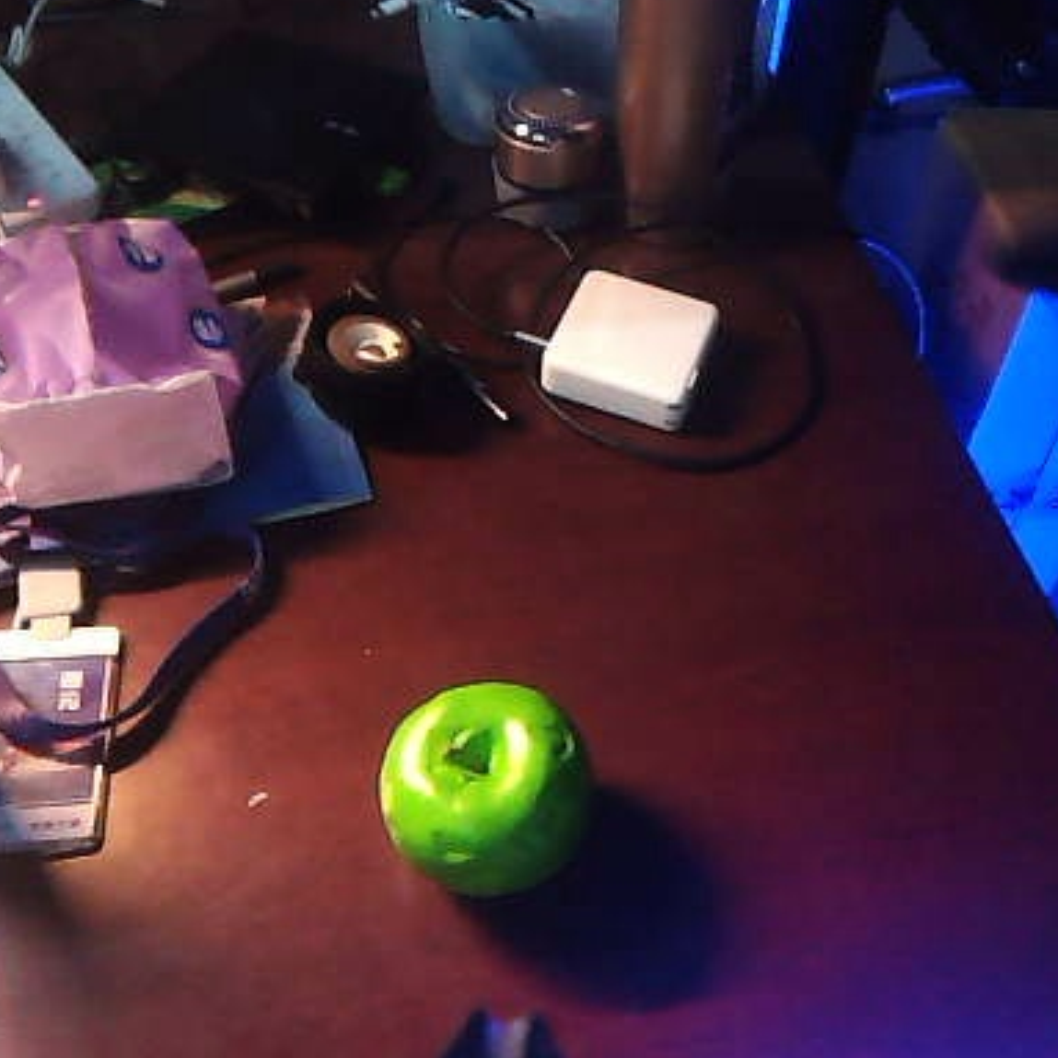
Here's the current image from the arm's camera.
> Does the green apple at pixel (482, 772) measure less than 4 cm from side to side?
No.
> How far is the pink tissue pack at pixel (100, 343) from where the picture was taken, in centimeters?
Approx. 55.3 cm.
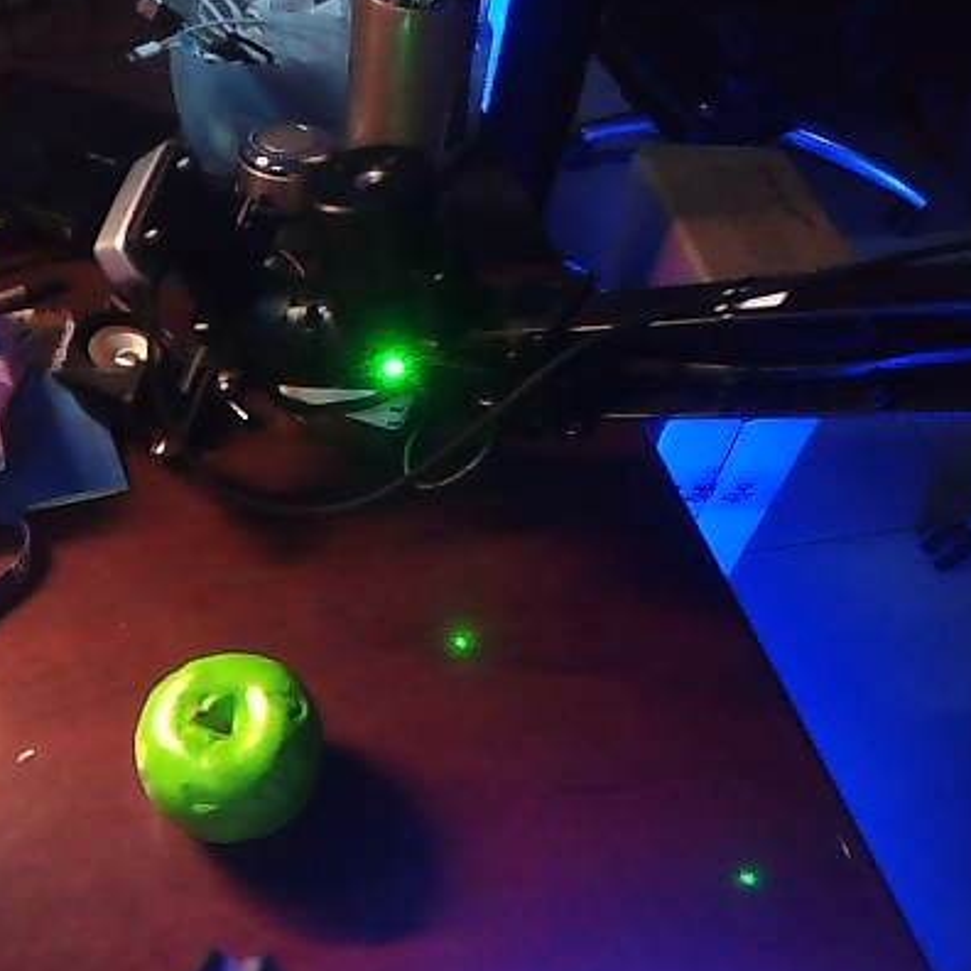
> How far is the green apple at pixel (231, 727) from where the picture was taken, in centimeters?
Approx. 47.1 cm.
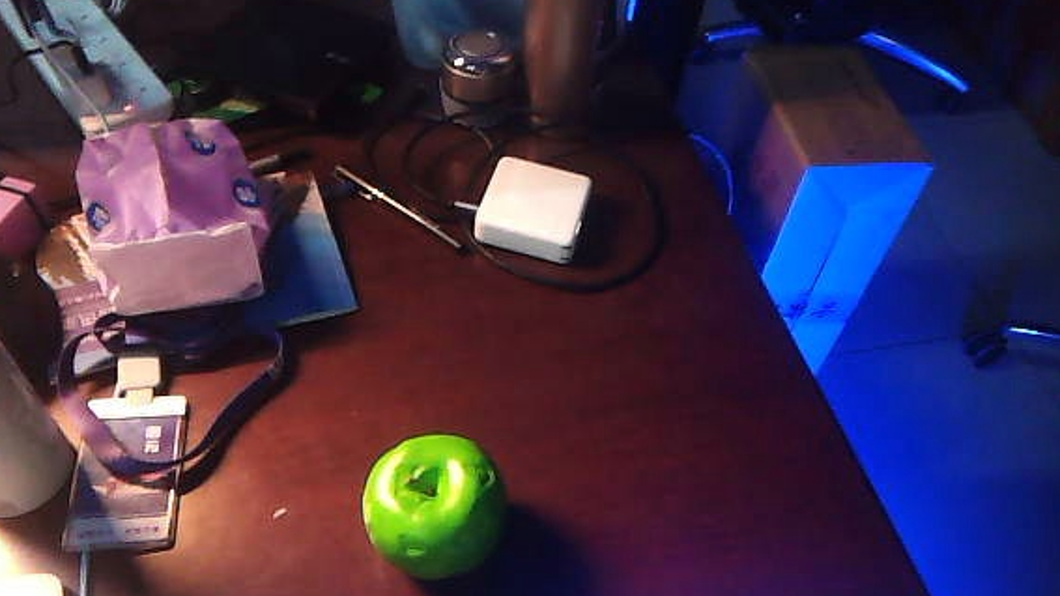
> How far is the green apple at pixel (432, 503) from where the picture was taken, in centimeters?
Approx. 46.3 cm.
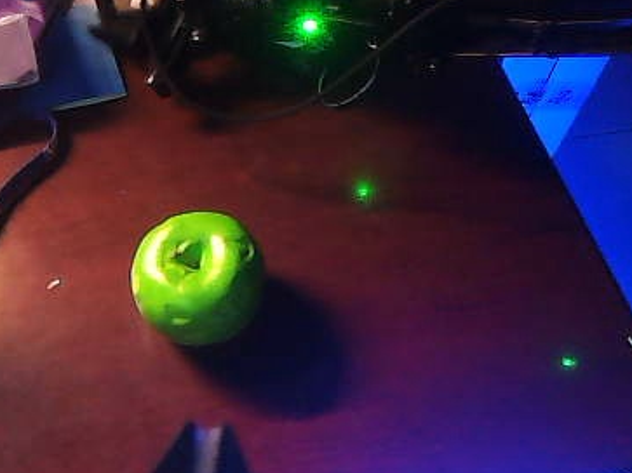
> How far is the green apple at pixel (195, 275) from where the picture was taken, in centimeters?
Approx. 46.4 cm.
